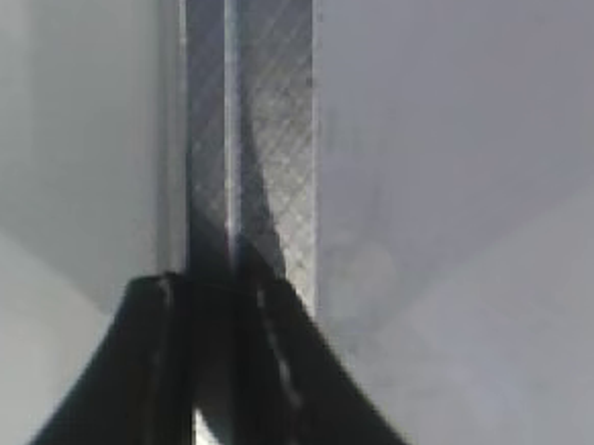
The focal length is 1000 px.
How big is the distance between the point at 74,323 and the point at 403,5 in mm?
53

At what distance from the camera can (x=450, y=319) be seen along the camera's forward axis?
0.126 meters

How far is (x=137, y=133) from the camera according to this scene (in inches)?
4.43

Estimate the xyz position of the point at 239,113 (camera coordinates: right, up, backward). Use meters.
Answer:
(-0.006, 0.012, -0.110)

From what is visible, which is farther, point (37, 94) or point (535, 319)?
point (535, 319)

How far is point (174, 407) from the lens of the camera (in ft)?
0.312

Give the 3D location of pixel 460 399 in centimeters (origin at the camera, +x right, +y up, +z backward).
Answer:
(2.0, -2.1, -13.1)

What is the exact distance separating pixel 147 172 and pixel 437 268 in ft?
0.119

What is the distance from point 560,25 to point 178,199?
47 millimetres

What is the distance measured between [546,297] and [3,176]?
6.7cm

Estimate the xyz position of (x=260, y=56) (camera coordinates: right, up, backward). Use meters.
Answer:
(-0.004, 0.018, -0.108)

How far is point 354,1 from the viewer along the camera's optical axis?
10.8 centimetres

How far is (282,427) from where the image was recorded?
0.087m

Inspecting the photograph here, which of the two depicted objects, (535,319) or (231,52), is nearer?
(231,52)

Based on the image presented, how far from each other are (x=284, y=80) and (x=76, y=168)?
0.026 m

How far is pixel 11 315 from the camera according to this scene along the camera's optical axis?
0.117 m

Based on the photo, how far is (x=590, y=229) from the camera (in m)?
0.126

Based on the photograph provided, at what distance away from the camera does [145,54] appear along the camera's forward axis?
10.9 cm

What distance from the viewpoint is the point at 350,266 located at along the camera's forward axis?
4.76 inches

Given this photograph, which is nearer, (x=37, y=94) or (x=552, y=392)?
(x=37, y=94)
